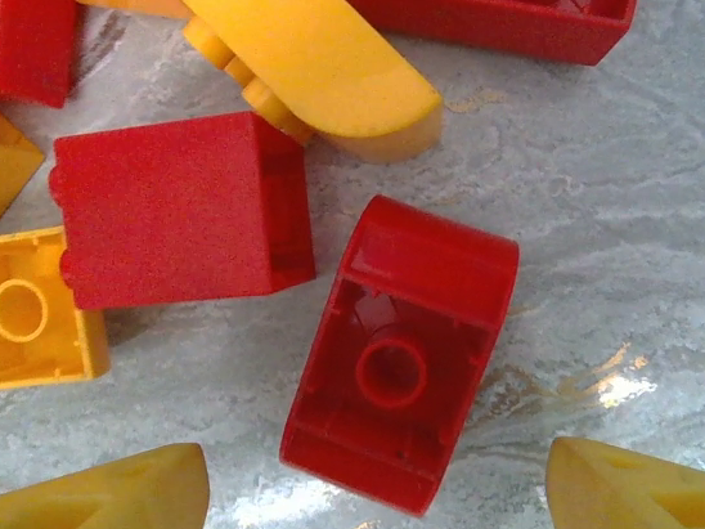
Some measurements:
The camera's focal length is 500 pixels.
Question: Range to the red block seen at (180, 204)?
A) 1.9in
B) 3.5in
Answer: B) 3.5in

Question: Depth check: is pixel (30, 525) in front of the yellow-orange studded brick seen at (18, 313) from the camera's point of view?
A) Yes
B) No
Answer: A) Yes

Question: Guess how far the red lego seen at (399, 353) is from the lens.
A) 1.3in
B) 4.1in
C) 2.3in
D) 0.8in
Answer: B) 4.1in

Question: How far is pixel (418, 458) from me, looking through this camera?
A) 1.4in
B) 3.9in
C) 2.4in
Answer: B) 3.9in

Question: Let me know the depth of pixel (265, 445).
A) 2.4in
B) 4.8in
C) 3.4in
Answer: B) 4.8in

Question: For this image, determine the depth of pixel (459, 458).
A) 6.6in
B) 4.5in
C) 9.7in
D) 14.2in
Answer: B) 4.5in

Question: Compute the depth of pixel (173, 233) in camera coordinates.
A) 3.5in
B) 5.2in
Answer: A) 3.5in

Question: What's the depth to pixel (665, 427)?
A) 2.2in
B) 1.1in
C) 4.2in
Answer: C) 4.2in

